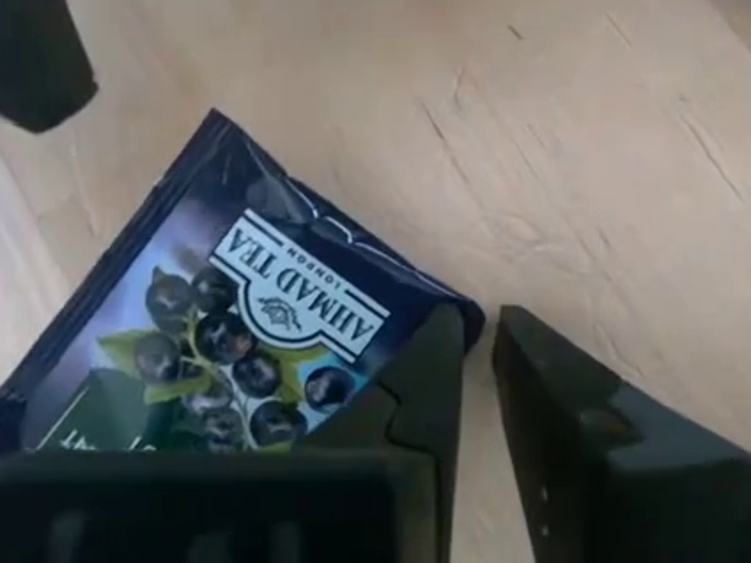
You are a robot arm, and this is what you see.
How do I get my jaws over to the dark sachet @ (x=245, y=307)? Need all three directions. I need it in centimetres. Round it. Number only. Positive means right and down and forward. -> [-4, -1, -1]
